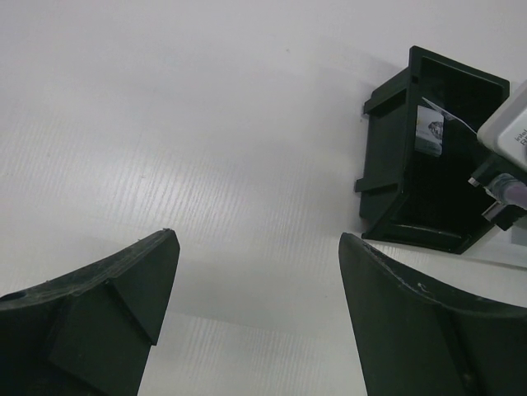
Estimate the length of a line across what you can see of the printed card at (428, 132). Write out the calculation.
Actual size ≈ 5.5 cm
Edges: (428, 154), (430, 108)
Apparent size = √((430 − 428)² + (154 − 108)²) = 46 px
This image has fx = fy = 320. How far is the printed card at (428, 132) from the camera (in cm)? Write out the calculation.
Depth = focal length × actual size ÷ apparent size = 320 × 5.5 ÷ 46 = 38.3 cm
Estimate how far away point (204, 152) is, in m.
0.306
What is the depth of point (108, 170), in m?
0.280
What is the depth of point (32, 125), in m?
0.268
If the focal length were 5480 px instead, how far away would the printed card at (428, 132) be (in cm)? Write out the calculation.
Depth = focal length × actual size ÷ apparent size = 5480 × 5.5 ÷ 46 = 655.2 cm
